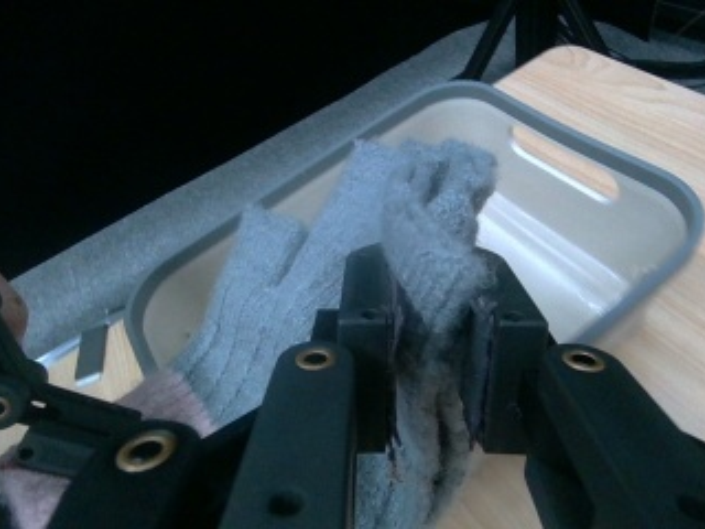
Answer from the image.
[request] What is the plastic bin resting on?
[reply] A light wooden tabletop
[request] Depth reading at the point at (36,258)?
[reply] about 1253 mm
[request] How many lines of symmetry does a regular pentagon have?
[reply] A regular pentagon has five lines of symmetry.
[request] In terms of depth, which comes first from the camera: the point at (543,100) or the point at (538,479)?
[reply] the point at (538,479)
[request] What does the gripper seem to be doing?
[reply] Handling a grey knitted glove
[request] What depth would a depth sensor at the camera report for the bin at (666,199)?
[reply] about 231 mm
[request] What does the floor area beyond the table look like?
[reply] Grey and carpet-like, with darkness beyond
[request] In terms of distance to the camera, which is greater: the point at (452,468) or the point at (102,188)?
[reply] the point at (102,188)
